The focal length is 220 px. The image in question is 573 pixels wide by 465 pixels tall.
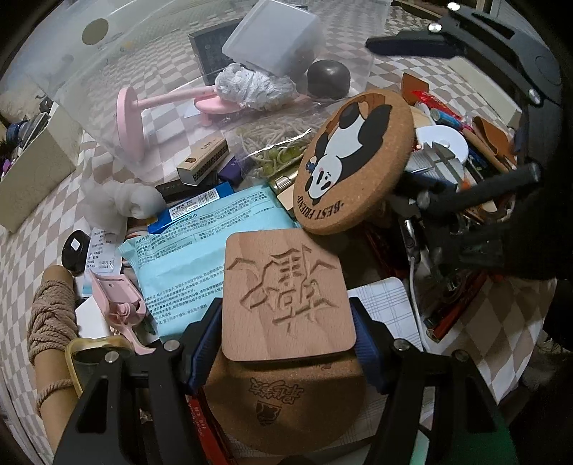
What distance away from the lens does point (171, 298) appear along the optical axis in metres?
0.13

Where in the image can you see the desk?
(22, 272)

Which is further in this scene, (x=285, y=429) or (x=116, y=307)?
(x=116, y=307)

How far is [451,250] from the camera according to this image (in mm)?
79

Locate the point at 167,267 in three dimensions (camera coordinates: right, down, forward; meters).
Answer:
(-0.082, 0.016, 0.138)

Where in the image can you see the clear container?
(118,82)

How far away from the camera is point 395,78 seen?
26.5 centimetres

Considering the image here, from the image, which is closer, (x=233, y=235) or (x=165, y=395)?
(x=165, y=395)

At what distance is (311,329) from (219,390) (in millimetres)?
61

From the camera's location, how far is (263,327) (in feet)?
0.30

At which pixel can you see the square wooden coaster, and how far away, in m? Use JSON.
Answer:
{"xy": [287, 286], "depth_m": 0.104}

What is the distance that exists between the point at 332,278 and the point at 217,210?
0.10 m

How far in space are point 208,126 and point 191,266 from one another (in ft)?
0.52

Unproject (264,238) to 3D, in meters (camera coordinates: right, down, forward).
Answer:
(-0.011, -0.003, 0.116)

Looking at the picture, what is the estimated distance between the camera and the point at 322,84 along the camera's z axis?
0.637 feet

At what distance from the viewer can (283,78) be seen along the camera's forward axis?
0.551ft

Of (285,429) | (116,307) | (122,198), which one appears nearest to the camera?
(285,429)

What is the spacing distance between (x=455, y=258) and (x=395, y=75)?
15.19 inches

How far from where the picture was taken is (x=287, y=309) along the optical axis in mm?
98

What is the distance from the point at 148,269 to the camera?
0.447ft
